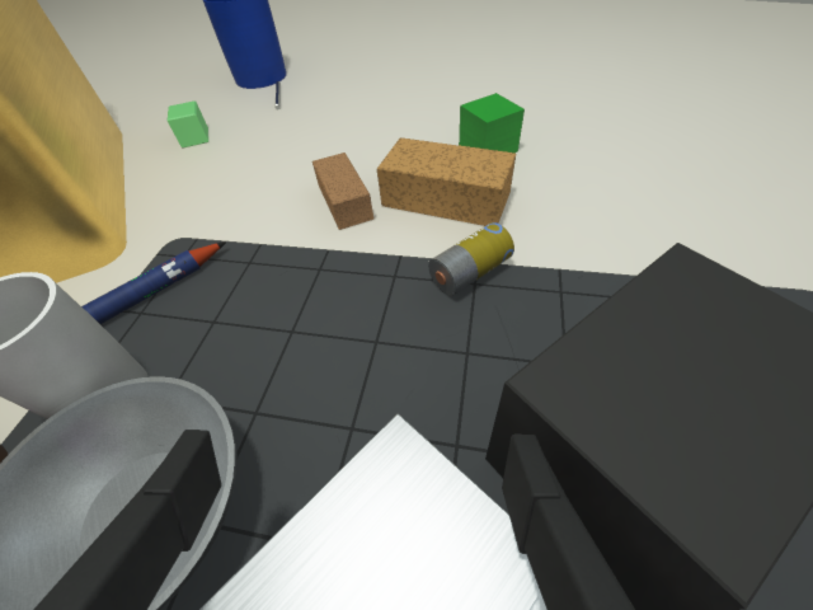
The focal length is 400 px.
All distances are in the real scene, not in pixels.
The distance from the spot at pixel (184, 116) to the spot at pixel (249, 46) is 5.1 in.
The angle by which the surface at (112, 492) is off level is 0°.
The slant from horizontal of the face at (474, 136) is 90°.
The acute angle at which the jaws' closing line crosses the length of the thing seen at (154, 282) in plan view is 43°.
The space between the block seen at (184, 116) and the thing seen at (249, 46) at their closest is 3.6 in.
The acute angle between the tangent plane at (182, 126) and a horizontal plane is 90°.
